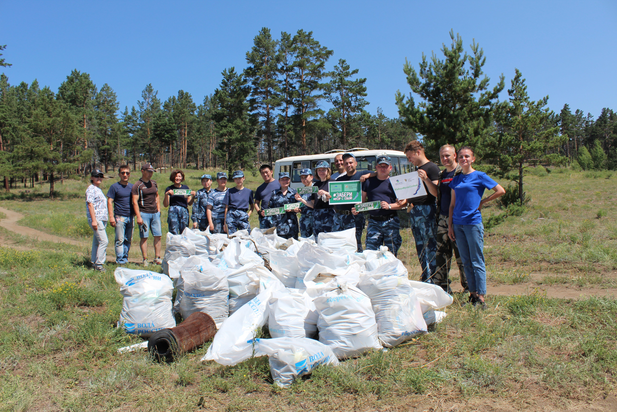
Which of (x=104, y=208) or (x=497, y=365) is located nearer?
(x=497, y=365)

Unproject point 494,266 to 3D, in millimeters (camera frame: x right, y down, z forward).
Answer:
(3486, 1124, 6578)

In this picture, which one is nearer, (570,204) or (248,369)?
(248,369)

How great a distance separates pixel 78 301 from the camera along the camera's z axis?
4.56 m

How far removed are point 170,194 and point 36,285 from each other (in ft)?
8.15

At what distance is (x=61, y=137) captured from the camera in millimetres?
28391

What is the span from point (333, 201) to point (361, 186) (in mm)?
471

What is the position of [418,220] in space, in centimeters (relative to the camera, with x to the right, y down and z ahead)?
(141, 19, 452)

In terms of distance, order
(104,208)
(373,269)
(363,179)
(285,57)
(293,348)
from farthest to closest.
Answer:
1. (285,57)
2. (104,208)
3. (363,179)
4. (373,269)
5. (293,348)

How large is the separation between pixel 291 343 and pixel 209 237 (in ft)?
9.43

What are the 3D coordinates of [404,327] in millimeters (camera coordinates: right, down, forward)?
(849, 1071, 3111)

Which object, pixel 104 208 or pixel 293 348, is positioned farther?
pixel 104 208

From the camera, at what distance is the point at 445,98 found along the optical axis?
1320cm

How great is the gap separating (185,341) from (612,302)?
437cm

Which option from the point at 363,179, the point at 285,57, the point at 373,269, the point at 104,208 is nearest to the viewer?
the point at 373,269

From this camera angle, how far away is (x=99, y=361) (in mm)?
3174

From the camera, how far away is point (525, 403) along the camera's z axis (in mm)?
2391

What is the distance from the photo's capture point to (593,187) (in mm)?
22953

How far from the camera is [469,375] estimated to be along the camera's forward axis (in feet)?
8.91

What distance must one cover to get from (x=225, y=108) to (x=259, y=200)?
30.5m

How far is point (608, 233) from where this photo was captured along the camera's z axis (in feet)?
26.3

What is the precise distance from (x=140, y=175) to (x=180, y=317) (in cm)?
4249

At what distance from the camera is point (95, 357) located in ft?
10.7
